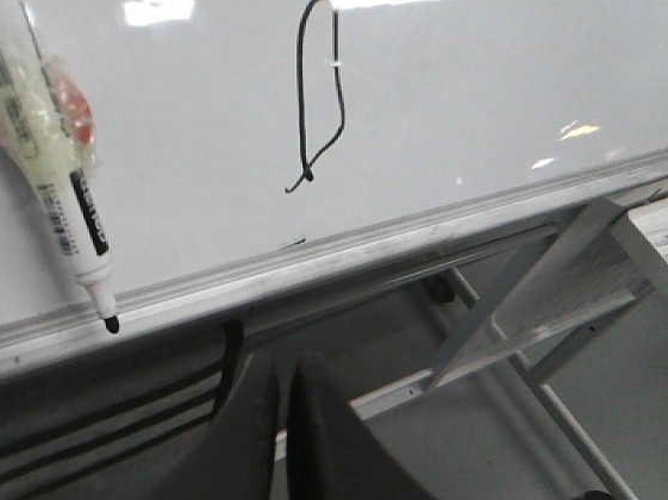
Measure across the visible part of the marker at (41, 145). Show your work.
Real size ≈ 2.8 cm
Edges: (14, 161), (90, 118)
Apparent size = √((90 - 14)² + (161 - 118)²) = 87 px
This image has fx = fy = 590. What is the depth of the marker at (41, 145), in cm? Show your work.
Depth = focal length × real size / apparent size = 590 × 2.8 / 87 = 19.0 cm
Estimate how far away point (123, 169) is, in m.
0.215
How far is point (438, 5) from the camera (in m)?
0.262
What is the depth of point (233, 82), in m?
0.226
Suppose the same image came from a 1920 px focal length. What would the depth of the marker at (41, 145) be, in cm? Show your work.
Depth = focal length × real size / apparent size = 1920 × 2.8 / 87 = 61.8 cm
